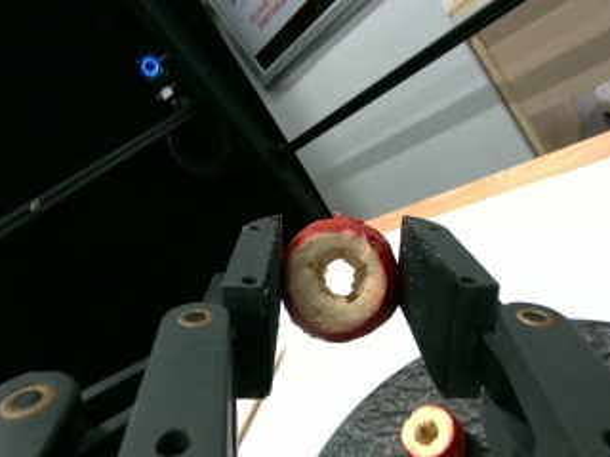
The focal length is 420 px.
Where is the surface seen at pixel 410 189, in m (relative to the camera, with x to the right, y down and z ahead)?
(0.415, -0.153, 1.617)

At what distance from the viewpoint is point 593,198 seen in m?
0.293

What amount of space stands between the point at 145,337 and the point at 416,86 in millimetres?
1202

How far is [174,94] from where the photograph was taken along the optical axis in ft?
4.709

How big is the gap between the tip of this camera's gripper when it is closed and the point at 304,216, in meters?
1.461

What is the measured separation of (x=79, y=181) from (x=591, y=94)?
1.889 metres

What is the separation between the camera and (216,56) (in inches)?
57.09

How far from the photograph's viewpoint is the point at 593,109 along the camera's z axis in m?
1.649

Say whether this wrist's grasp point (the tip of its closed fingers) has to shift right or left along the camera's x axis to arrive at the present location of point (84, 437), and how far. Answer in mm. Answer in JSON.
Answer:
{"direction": "left", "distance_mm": 40}

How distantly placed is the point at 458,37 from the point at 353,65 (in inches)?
21.05

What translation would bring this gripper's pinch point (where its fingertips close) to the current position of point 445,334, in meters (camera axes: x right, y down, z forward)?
(0.016, 0.014, -0.035)

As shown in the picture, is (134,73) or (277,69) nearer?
(134,73)

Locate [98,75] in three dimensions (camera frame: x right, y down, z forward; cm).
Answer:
(-64.4, -47.9, 129.0)

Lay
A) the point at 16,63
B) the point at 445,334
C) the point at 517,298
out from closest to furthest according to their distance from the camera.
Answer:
the point at 445,334
the point at 517,298
the point at 16,63

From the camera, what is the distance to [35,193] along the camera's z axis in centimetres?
109.3

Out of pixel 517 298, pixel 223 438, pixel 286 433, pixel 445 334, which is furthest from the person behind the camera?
pixel 286 433

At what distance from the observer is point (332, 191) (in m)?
1.763

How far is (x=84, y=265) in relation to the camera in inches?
45.11

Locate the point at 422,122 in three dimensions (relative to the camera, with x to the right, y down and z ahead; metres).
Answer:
(0.423, -0.381, 1.484)

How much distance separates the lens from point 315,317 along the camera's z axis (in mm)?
99

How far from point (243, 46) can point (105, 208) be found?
821 millimetres

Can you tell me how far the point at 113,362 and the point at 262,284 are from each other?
1.232 meters

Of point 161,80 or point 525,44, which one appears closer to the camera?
point 525,44

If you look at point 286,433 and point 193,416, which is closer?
point 193,416

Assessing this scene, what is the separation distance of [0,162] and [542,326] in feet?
4.270

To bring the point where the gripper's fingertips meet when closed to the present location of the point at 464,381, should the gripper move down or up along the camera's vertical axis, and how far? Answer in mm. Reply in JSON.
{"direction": "down", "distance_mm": 22}

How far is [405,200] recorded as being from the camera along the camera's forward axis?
1648 mm
